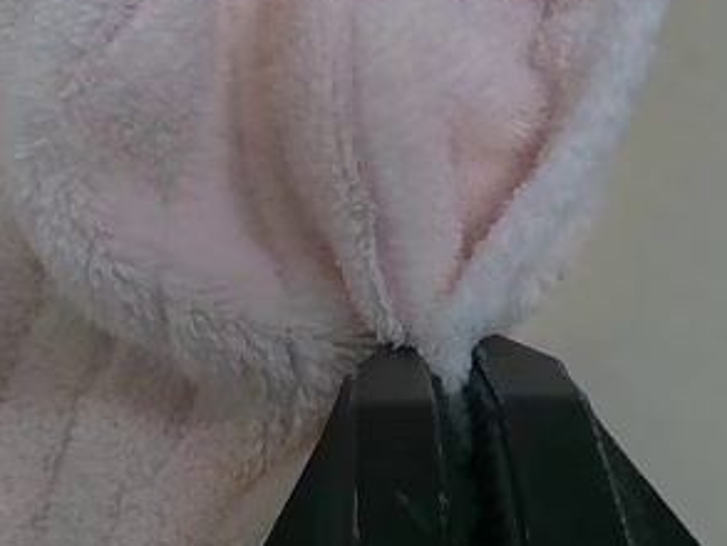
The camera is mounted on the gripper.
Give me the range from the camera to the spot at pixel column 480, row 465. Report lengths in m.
About 0.08 m.

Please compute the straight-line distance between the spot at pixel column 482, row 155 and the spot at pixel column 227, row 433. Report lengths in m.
About 0.04 m.

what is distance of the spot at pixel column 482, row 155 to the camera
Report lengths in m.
About 0.09 m.

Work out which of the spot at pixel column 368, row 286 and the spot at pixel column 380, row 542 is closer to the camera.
The spot at pixel column 380, row 542.

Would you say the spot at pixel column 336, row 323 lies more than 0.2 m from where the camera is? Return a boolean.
False

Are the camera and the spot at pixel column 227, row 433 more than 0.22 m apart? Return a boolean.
False

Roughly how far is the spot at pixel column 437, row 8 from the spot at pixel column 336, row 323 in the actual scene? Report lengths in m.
About 0.03 m.

